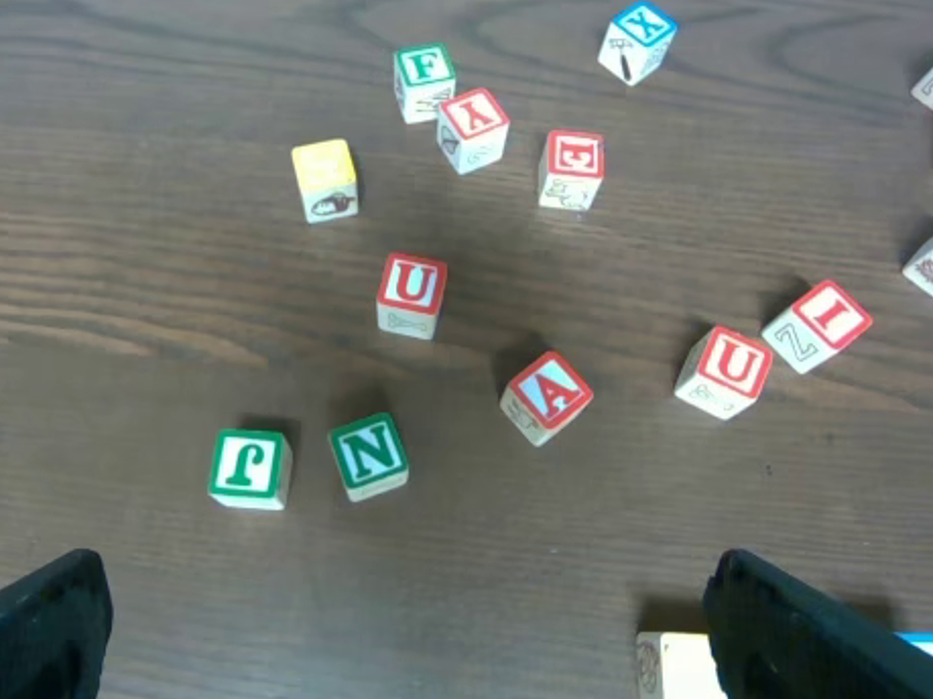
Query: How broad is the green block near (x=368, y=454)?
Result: 3.0 cm
